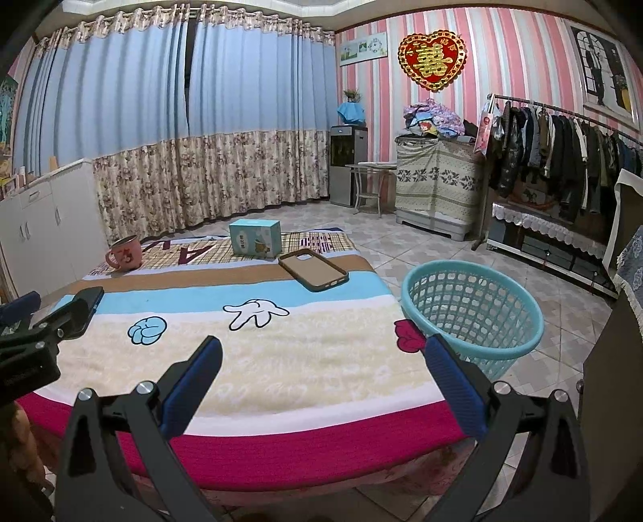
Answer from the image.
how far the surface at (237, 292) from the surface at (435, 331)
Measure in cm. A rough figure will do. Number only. 31
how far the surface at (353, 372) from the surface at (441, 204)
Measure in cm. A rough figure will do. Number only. 208
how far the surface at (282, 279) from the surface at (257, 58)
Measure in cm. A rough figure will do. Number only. 290
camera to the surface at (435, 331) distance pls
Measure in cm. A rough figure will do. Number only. 27
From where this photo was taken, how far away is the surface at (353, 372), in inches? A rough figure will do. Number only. 10
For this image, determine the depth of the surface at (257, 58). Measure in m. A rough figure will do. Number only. 2.00
